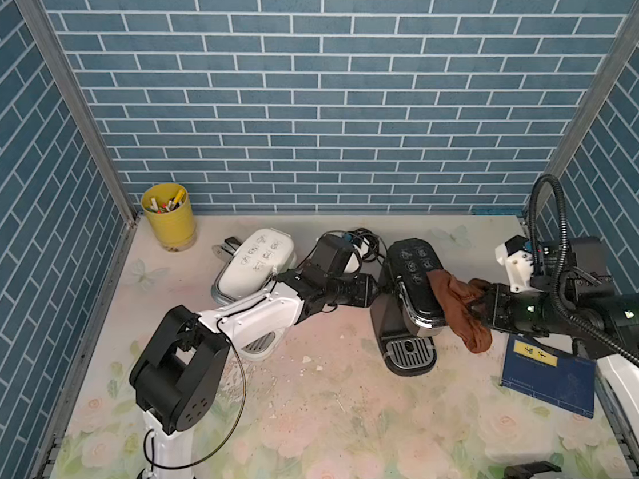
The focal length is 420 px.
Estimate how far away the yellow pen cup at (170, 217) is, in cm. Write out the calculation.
Actual span ≈ 18.4 cm
Opposite edges: (161, 183), (180, 251)
Span in the image = sqrt((180 - 161)^2 + (251 - 183)^2) = 71 px
Distance from the camera = focal length * actual span / span in the image = 420 * 18.4 / 71 = 108.8 cm
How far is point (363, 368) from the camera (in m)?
0.93
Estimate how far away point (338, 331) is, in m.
0.99
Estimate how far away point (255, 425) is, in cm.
85.4
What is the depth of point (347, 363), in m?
0.94
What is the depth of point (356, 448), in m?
0.83
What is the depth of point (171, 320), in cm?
52.0
